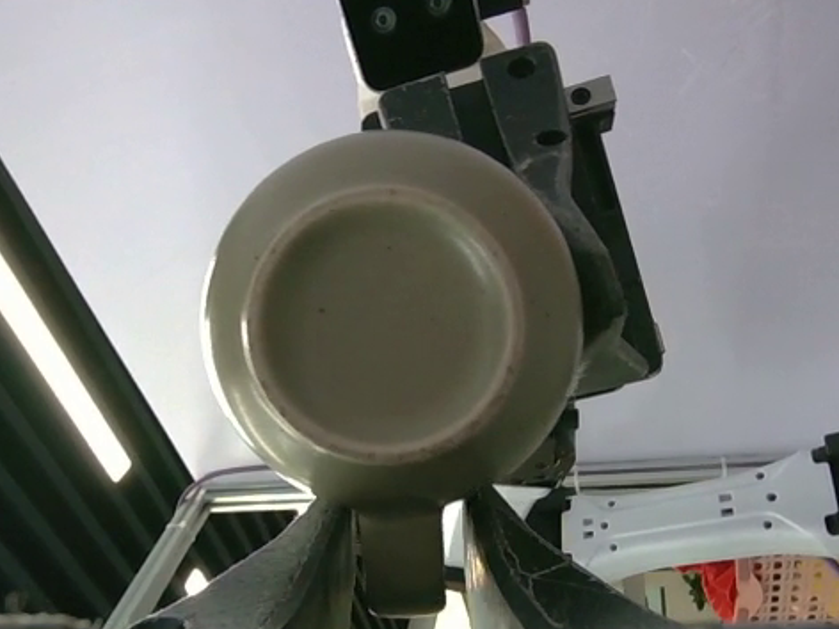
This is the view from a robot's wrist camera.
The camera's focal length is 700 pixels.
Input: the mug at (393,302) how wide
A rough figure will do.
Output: 6 cm
